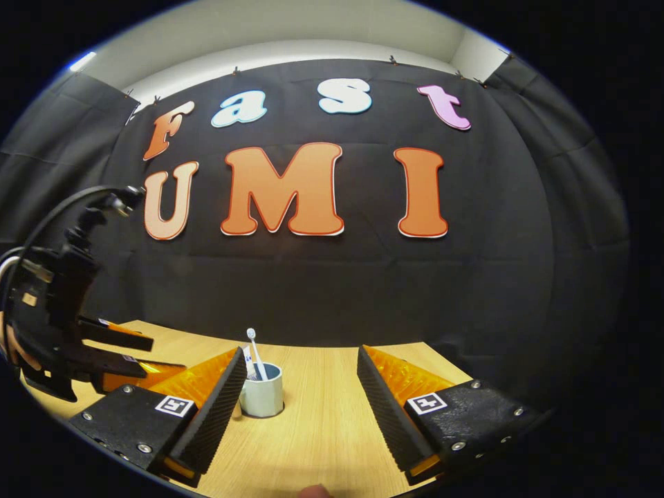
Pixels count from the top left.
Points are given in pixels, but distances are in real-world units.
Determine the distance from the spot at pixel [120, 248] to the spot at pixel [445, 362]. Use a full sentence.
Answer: In the real scene, the spot at pixel [120, 248] and the spot at pixel [445, 362] are separated by 126 cm, point to point.
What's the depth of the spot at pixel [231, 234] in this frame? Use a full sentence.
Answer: Along the camera's viewing axis, the spot at pixel [231, 234] is 62 cm out.
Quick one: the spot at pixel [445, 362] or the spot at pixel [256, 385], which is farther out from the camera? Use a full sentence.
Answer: Between the spot at pixel [445, 362] and the spot at pixel [256, 385], the one that lies farther from the camera is the spot at pixel [445, 362].
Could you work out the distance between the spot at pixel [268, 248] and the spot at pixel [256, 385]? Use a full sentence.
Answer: The actual distance between the spot at pixel [268, 248] and the spot at pixel [256, 385] is close to 44 cm.
